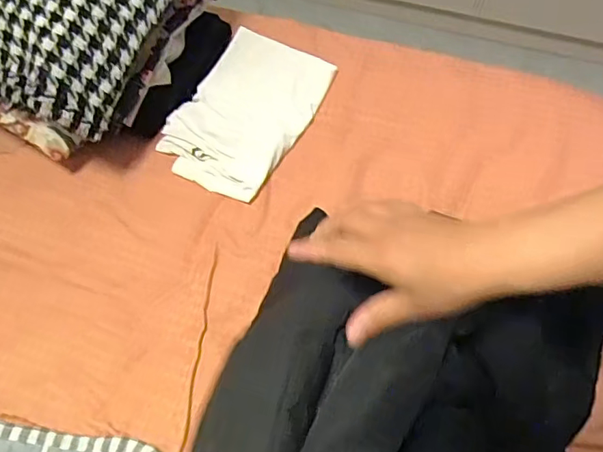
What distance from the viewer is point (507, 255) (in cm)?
33.5

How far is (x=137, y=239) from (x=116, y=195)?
79 mm

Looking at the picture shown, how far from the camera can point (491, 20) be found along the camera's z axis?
1.53 metres

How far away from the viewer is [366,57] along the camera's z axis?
81.5 cm

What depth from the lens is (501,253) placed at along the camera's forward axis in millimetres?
337

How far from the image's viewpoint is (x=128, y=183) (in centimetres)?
74.2

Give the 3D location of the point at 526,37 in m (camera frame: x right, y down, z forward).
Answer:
(0.663, -0.556, 1.550)

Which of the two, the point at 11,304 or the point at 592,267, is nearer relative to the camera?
the point at 592,267

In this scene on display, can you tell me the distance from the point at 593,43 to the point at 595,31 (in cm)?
4.8

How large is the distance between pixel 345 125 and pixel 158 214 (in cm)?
30.1

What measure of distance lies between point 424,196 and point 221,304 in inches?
12.02

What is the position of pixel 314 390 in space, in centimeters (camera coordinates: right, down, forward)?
(1.0, 12.7, 40.5)

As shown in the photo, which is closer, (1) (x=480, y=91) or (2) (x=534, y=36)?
(1) (x=480, y=91)

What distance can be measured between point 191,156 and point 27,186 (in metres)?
0.24

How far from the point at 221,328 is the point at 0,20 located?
1.467ft

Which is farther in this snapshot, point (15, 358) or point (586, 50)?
point (586, 50)

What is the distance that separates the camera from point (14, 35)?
0.61 meters

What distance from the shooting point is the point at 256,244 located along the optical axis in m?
0.69

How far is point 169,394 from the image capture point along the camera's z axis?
0.60m

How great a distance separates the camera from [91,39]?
608mm

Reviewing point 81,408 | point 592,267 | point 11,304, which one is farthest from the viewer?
point 11,304

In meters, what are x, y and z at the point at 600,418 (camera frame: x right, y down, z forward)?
(0.323, 0.208, 0.568)

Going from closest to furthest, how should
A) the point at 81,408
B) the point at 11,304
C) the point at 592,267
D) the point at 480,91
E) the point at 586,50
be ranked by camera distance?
1. the point at 592,267
2. the point at 81,408
3. the point at 11,304
4. the point at 480,91
5. the point at 586,50
